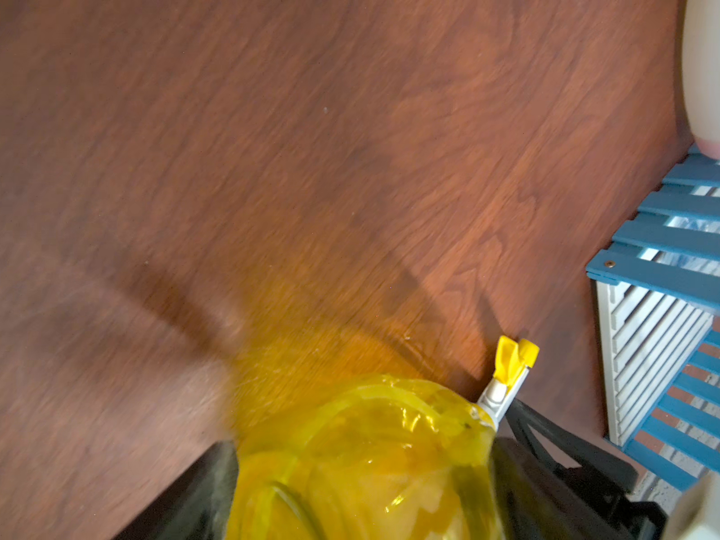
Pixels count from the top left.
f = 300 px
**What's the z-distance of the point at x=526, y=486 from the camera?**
About 7.6 cm from the camera.

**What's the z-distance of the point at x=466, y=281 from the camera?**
About 17.4 cm from the camera.

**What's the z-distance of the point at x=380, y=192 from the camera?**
About 13.1 cm from the camera.

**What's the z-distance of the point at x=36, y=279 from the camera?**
About 8.8 cm from the camera.

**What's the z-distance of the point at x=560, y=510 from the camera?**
About 6.5 cm from the camera.

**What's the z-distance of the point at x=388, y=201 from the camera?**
About 13.4 cm from the camera.

